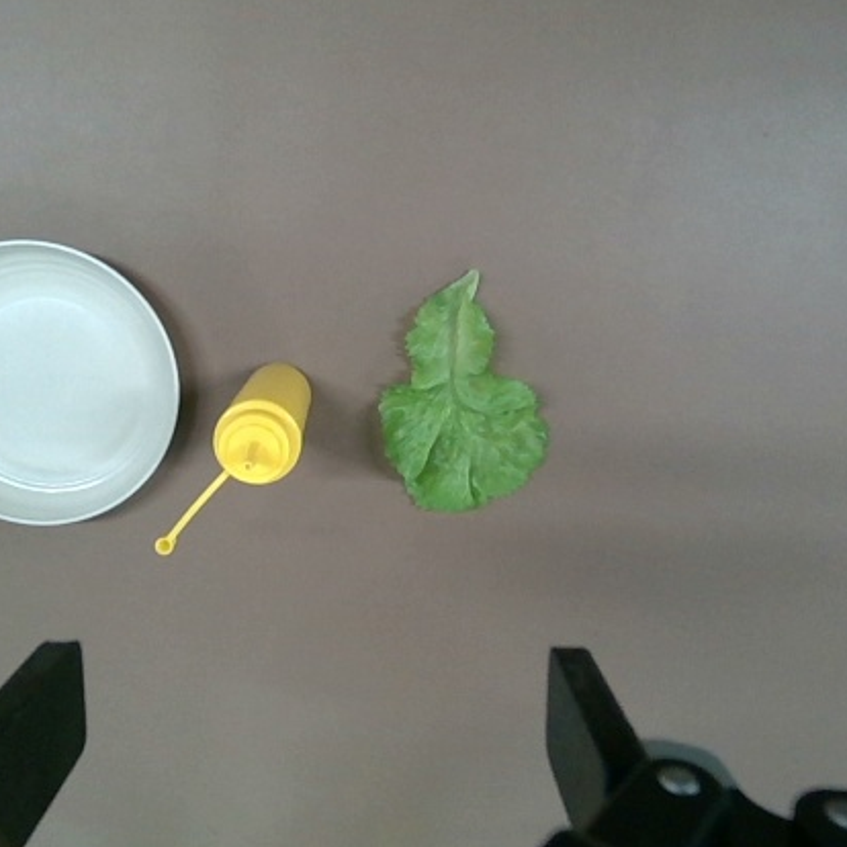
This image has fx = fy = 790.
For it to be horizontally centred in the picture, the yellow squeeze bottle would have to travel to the right.
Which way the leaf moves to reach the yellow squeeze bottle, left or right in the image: left.
